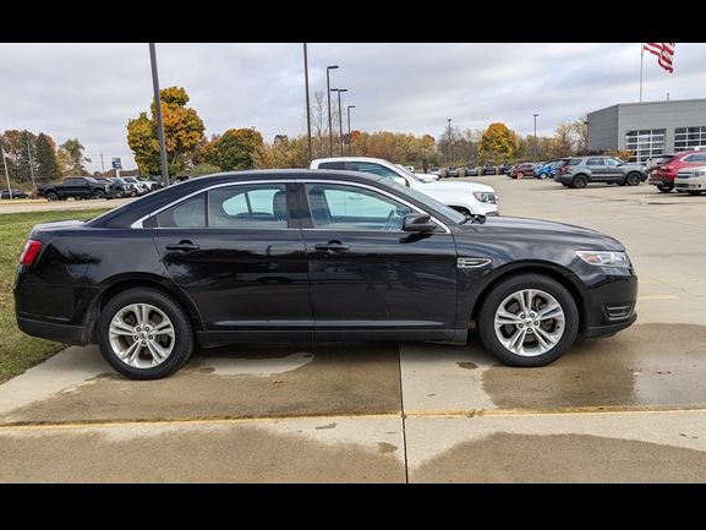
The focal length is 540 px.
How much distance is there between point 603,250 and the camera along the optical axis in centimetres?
443

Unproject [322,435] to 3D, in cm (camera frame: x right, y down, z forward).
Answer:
(-19, 107, 341)

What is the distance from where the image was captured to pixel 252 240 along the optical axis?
4.36 metres

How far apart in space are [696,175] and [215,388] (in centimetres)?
2147

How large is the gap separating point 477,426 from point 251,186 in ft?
8.45

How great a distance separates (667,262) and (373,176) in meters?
6.17

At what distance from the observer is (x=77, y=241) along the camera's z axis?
174 inches

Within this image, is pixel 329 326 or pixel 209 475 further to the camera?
pixel 329 326

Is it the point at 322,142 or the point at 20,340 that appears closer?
the point at 20,340

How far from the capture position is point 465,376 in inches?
169

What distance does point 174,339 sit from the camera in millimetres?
4425

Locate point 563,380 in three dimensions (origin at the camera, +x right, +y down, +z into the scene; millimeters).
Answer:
(1608, 879, 4164)

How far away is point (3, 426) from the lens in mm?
3683

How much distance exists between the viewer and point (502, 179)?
56513 mm

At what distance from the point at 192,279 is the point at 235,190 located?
2.69 ft

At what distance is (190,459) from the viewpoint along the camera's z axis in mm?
3158

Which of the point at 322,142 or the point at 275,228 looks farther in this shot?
the point at 322,142

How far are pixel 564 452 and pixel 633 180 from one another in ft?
106

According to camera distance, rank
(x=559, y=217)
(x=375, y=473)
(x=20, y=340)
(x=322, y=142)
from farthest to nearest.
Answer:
(x=322, y=142)
(x=559, y=217)
(x=20, y=340)
(x=375, y=473)

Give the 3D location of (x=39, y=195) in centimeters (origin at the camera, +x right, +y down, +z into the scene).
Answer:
(-2858, -637, 4903)

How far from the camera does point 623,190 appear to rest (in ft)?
90.2

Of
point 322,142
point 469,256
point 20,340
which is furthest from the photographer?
point 322,142

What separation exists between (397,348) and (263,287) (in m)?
1.43
